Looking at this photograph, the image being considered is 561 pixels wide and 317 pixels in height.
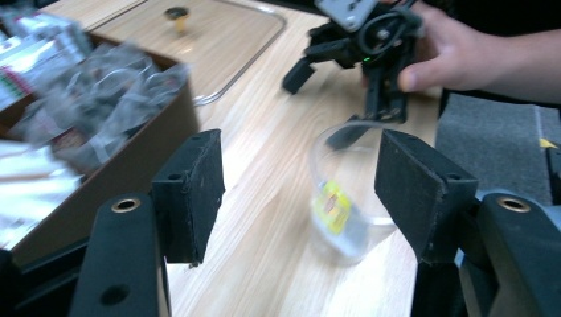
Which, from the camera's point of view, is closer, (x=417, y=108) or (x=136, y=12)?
(x=417, y=108)

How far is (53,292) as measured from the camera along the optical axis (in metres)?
0.061

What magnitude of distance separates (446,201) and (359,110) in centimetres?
26.3

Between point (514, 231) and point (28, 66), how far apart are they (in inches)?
13.55

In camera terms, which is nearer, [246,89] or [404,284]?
[404,284]

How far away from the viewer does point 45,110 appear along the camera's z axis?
0.218 meters

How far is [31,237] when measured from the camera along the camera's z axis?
6.25 inches

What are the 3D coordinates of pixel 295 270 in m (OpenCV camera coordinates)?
(0.011, 0.083, 0.213)

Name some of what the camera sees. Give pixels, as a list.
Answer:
- cup [347, 198]

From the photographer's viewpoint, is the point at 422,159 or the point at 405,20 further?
the point at 405,20

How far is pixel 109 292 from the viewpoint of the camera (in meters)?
0.050

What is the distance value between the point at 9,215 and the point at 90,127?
0.075 metres

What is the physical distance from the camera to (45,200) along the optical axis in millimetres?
186

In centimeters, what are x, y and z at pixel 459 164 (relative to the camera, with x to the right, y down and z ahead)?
(69.9, 2.2, 111.4)

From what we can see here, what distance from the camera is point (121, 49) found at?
0.855ft

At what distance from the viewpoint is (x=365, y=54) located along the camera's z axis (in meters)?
0.257

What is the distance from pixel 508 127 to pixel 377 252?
4.588 ft

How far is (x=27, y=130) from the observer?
215 millimetres
